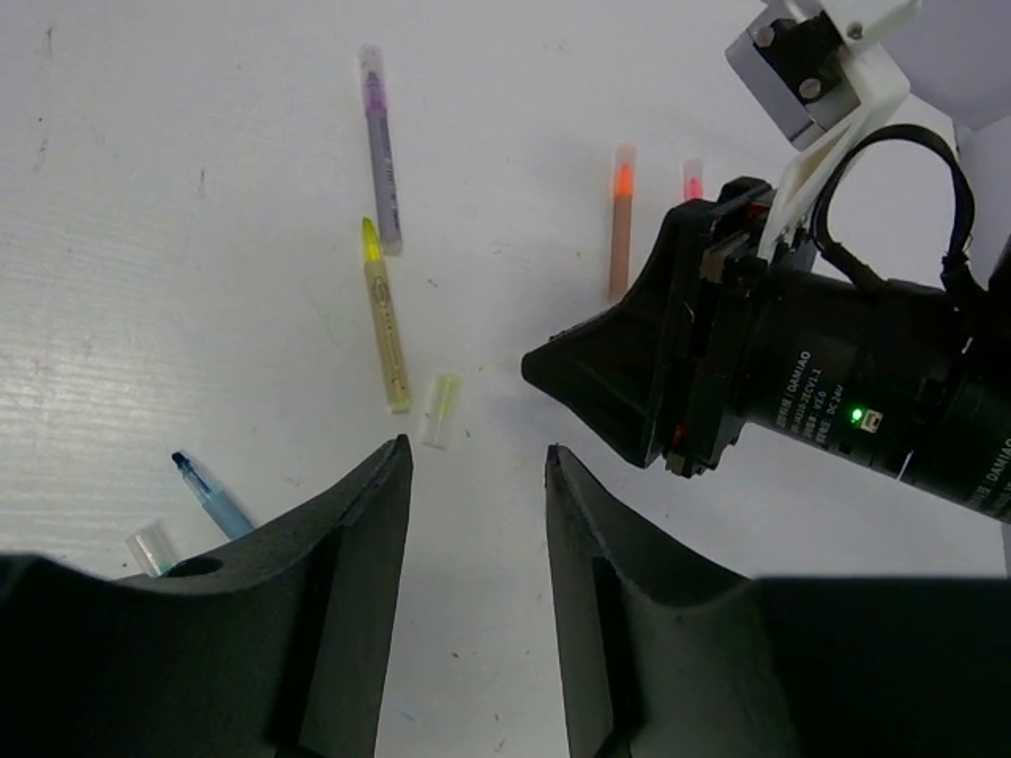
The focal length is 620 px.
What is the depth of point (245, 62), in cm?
32.2
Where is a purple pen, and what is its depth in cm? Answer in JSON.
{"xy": [373, 90], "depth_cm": 35.1}
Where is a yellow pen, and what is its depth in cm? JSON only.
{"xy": [387, 335], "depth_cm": 32.7}
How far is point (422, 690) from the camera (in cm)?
31.2
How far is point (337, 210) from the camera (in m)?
0.332
